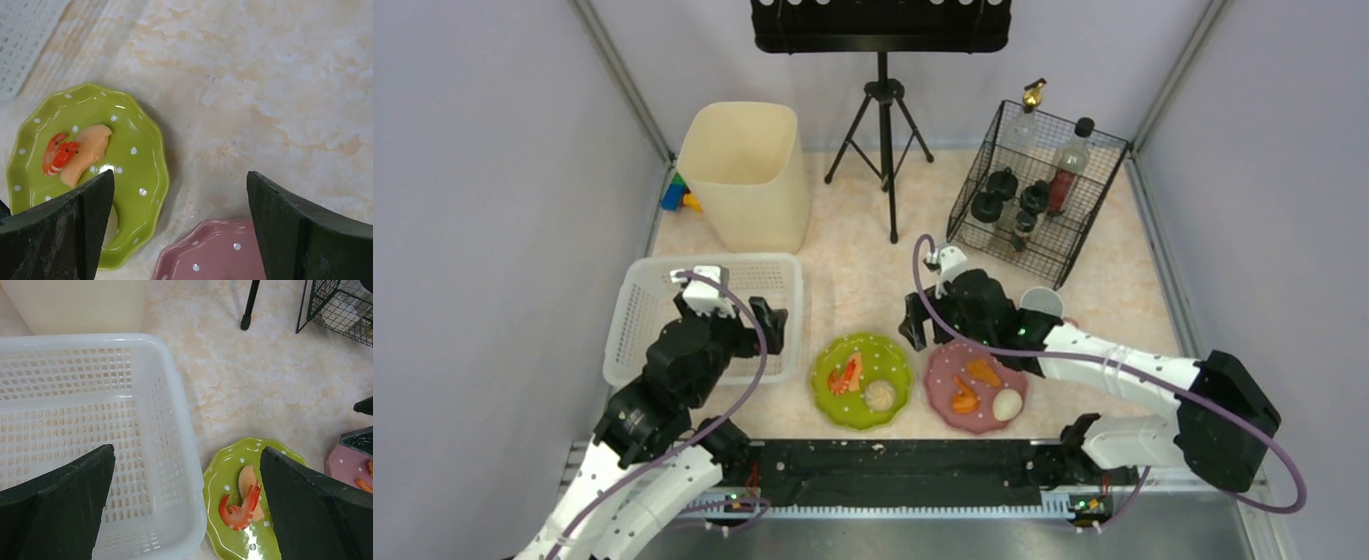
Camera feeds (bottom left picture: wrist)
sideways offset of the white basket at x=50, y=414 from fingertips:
Left by 0.196 m.
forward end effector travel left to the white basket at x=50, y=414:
0.160 m.
